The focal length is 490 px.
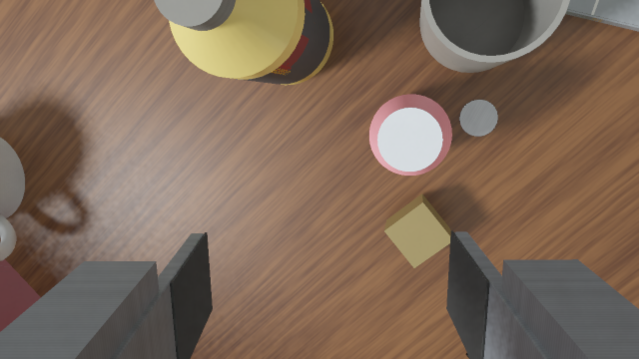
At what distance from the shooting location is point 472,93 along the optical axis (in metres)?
0.323

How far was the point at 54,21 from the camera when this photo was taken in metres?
0.369

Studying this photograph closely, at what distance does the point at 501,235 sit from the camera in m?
0.333

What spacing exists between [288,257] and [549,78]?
8.45 inches

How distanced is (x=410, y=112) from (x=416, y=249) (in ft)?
0.379

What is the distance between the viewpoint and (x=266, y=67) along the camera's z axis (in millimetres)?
236

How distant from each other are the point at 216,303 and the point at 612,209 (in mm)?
286

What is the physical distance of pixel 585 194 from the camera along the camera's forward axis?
32.0 cm

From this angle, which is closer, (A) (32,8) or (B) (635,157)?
(B) (635,157)

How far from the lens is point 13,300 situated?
62.4 centimetres

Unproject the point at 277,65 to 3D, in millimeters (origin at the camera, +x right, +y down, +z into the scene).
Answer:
(-21, -57, 245)

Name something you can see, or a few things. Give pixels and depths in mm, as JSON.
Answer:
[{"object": "coin", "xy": [478, 118], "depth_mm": 322}, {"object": "bottle", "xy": [410, 135], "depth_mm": 231}, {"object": "cube", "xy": [417, 230], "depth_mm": 312}]

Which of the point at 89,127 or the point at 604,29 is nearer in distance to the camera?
the point at 604,29

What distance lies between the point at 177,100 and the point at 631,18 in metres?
0.299

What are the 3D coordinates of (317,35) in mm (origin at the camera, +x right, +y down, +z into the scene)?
(-1, -82, 279)

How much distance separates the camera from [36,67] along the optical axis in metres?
0.378

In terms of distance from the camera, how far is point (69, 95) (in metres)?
0.376
